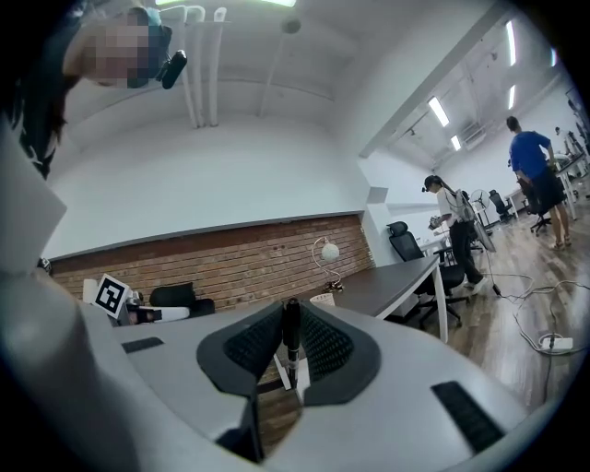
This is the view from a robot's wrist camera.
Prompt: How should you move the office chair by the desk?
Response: Roll it gently on its wheels.

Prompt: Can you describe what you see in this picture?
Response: Your open black gripper fingers face an office with a dark desk, a brick lower wall, black chairs, cables on a wooden floor and several people standing around.

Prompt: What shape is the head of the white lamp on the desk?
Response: The lamp's head is round.

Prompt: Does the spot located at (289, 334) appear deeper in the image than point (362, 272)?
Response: no

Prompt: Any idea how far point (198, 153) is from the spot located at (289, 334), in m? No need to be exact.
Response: 1.8

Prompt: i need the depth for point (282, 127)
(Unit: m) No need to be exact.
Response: 1.7

